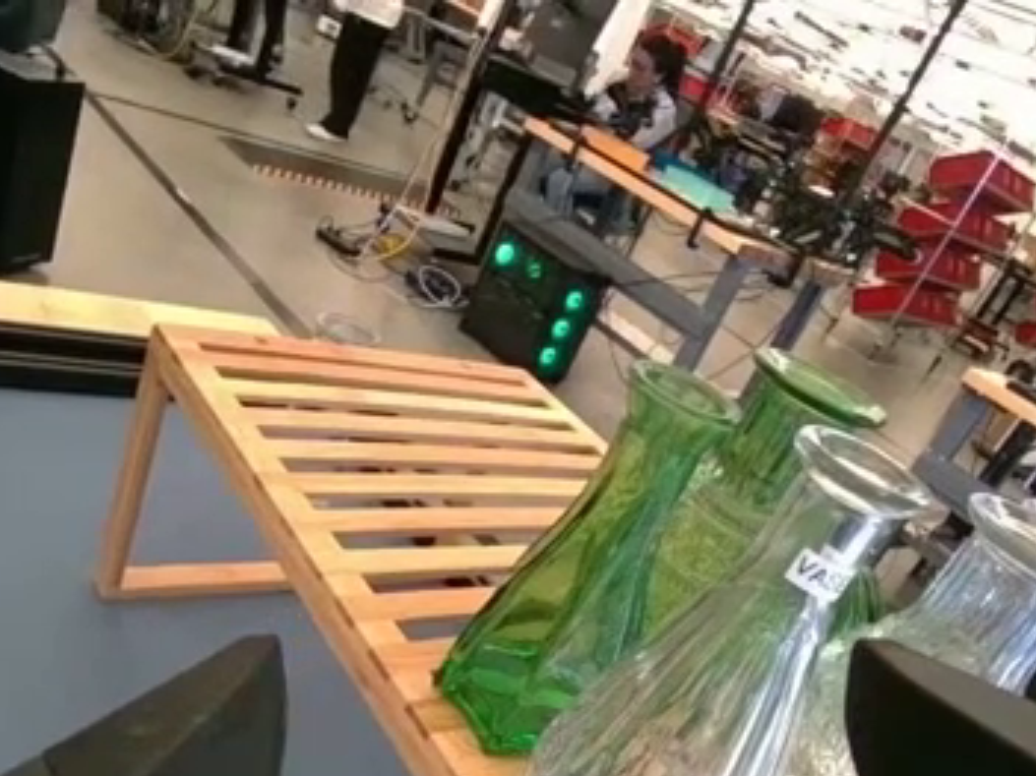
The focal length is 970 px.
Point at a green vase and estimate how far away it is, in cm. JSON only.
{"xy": [565, 618], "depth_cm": 31.1}
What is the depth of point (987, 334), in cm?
439.1
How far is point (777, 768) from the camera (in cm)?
24.8
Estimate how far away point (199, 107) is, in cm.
473.3
